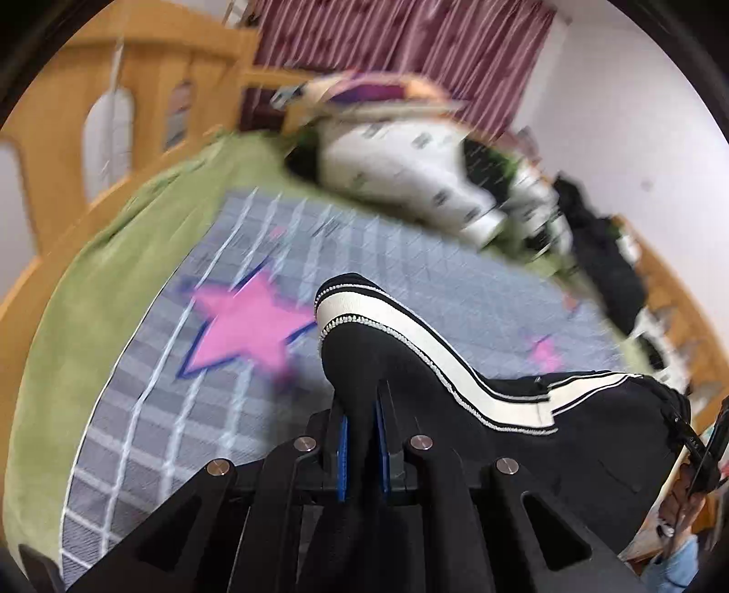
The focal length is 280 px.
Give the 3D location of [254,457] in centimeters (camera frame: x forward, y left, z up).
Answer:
(19.6, 8.6, -11.4)

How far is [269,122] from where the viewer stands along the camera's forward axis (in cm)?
120.5

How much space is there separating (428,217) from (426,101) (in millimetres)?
292

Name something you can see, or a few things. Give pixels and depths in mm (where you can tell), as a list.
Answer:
- pink star [248,326]: 284 mm
- black pants [569,438]
- grey checked blanket [159,410]: 186 mm
- green bedspread [91,273]

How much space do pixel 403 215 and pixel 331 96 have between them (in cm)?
31.8

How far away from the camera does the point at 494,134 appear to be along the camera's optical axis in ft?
6.397

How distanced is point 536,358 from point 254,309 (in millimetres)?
445

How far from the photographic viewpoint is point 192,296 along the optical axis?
0.282 m

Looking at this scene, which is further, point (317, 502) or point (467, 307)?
point (467, 307)

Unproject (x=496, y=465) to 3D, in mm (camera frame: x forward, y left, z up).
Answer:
(65, -39, -42)

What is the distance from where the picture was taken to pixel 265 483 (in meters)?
0.061

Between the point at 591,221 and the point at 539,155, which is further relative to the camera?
the point at 539,155

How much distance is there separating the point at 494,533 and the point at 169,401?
25.0 centimetres

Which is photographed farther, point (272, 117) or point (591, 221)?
point (272, 117)

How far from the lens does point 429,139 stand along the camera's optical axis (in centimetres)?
48.8

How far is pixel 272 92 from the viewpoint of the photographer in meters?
1.185

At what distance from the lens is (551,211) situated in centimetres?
67.5

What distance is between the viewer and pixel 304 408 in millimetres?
245
